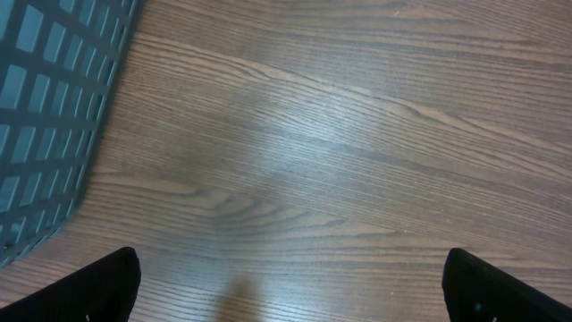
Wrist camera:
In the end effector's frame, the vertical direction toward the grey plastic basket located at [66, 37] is up.
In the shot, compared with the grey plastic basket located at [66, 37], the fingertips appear lower.
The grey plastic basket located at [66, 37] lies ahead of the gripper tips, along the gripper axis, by 14.9 centimeters.
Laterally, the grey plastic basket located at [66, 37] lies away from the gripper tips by 15.4 centimeters to the left.
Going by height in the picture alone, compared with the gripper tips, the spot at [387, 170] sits higher.
